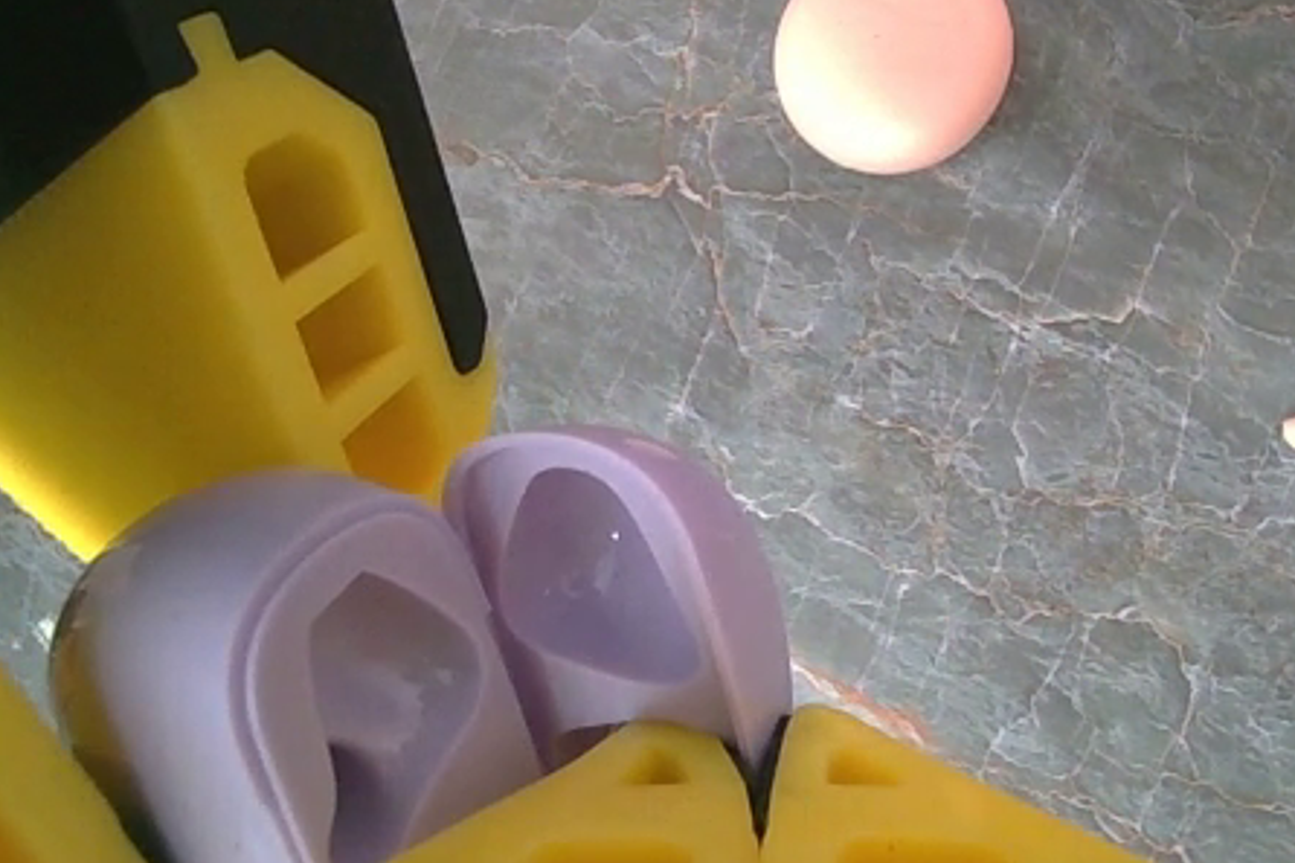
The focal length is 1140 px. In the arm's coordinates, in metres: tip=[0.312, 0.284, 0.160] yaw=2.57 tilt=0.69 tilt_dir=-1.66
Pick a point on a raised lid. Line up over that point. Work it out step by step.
Raised lid: pixel (614, 559)
Where the gripper would land: (1027, 618)
Gap right in the image ≈ -0.006 m
Gap up in the image ≈ 0.017 m
Image right, in the arm's axes = (cos(yaw), sin(yaw)) = (cos(2.57), sin(2.57)) = (-0.841, 0.541)
Image up, in the arm's axes = (-sin(yaw), cos(yaw)) = (-0.541, -0.841)
Move = gap right × image right + gap up × image up = -0.006 × (-0.841, 0.541) + 0.017 × (-0.541, -0.841) = (-0.004, -0.018) m
Target = tip + move = (0.312, 0.284) + (-0.004, -0.018) = (0.308, 0.266) m
Distance to move = √((-0.004)² + (-0.018)²) = 0.018 m
Lined up before the move (within 0.02 m)? 0.018 < 0.02, so yes
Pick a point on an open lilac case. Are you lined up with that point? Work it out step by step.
Open lilac case: pixel (309, 675)
Where the gripper would land: (1027, 618)
Gap right in the image ≈ -0.018 m
Gap up in the image ≈ 0.011 m (measured in the arm's xy plane; from this camera angle, the point appears below the landing spot)
Image right, in the arm's axes = (cos(yaw), sin(yaw)) = (cos(2.57), sin(2.57)) = (-0.841, 0.541)
Image up, in the arm's axes = (-sin(yaw), cos(yaw)) = (-0.541, -0.841)
Move = gap right × image right + gap up × image up = -0.018 × (-0.841, 0.541) + 0.011 × (-0.541, -0.841) = (0.009, -0.019) m
Target = tip + move = (0.312, 0.284) + (0.009, -0.019) = (0.321, 0.265) m
Distance to move = √(0.009² + (-0.019)²) = 0.021 m
Lined up (within 0.02 m)? 0.021 ≥ 0.02, so no
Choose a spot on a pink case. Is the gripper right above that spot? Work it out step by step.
Pink case: pixel (892, 50)
Where the gripper would land: (1027, 618)
Gap right in the image ≈ -0.020 m
Gap up in the image ≈ 0.111 m
Image right, in the arm's axes = (cos(yaw), sin(yaw)) = (cos(2.57), sin(2.57)) = (-0.841, 0.541)
Image up, in the arm's axes = (-sin(yaw), cos(yaw)) = (-0.541, -0.841)
Move = gap right × image right + gap up × image up = -0.020 × (-0.841, 0.541) + 0.111 × (-0.541, -0.841) = (-0.043, -0.104) m
Target = tip + move = (0.312, 0.284) + (-0.043, -0.104) = (0.269, 0.180) m
Distance to move = √((-0.043)² + (-0.104)²) = 0.113 m
Lined up (within 0.02 m)? 0.113 ≥ 0.02, so no
